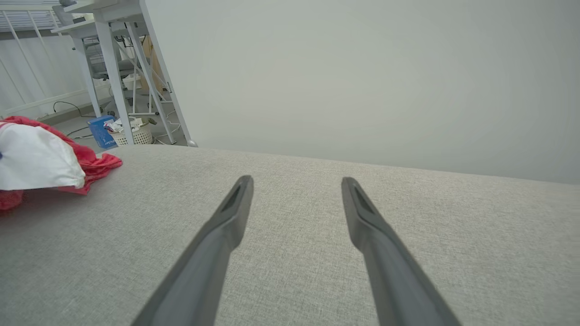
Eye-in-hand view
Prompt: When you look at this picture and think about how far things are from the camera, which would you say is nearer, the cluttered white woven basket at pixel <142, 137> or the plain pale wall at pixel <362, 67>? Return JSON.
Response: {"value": "plain pale wall"}

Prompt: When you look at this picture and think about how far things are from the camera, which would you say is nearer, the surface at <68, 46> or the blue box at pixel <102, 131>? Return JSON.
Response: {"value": "blue box at pixel <102, 131>"}

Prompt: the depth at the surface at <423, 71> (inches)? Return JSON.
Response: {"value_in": 17.3}

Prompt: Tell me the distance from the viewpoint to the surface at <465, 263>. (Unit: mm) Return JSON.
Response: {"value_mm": 194}

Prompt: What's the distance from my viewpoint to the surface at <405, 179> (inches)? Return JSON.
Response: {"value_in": 12.9}

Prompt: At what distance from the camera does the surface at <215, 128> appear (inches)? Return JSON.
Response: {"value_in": 30.1}

